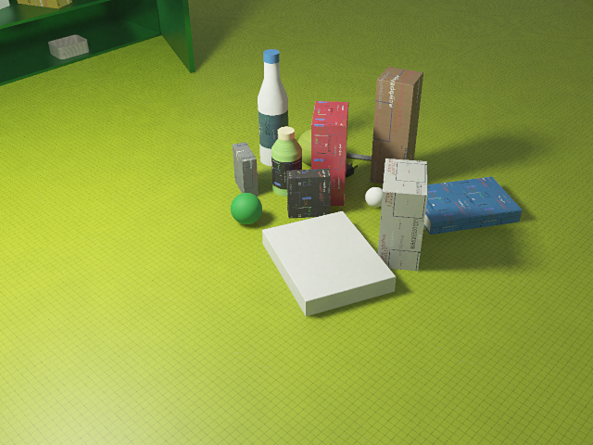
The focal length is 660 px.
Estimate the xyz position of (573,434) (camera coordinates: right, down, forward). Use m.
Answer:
(0.342, 0.261, 0.811)

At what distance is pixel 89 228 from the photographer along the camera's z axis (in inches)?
46.23

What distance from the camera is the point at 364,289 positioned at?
1.001 m

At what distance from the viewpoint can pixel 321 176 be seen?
3.771ft

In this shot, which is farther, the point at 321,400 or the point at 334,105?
the point at 334,105

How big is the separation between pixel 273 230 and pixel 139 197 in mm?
304

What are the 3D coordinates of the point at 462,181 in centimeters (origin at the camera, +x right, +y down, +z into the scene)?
(31.5, -7.8, 124.6)

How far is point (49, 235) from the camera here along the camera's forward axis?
1159 millimetres

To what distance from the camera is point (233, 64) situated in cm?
179.7

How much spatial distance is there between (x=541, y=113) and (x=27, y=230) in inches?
45.15

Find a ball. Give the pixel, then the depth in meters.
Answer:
(374,197), 1.197 meters

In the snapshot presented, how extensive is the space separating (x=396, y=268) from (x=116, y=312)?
1.466ft

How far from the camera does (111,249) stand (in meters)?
1.123

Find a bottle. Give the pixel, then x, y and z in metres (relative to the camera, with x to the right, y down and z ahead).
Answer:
[271,106], at (-0.049, -0.225, 1.270)

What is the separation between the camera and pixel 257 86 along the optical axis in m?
1.675

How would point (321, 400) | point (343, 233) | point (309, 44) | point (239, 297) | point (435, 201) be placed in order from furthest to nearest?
point (309, 44)
point (435, 201)
point (343, 233)
point (239, 297)
point (321, 400)

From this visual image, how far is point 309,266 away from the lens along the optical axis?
3.388 ft

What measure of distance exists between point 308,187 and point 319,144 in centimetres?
7.9

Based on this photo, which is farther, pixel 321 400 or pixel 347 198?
pixel 347 198
